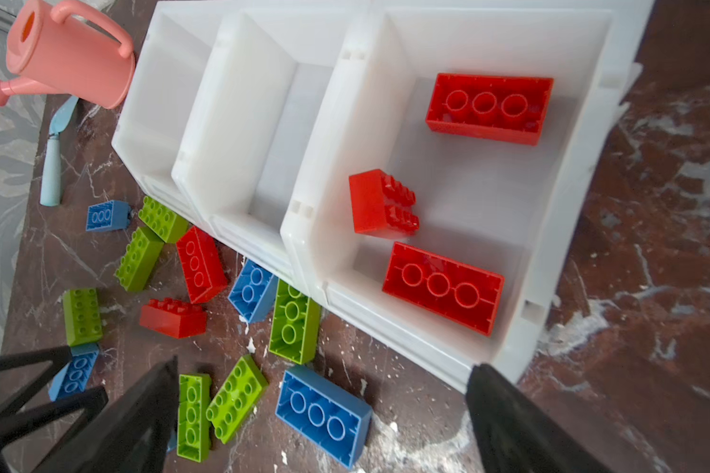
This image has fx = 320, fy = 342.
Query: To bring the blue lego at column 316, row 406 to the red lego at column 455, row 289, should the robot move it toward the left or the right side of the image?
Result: Right.
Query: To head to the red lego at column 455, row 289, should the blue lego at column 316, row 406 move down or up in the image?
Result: Up.
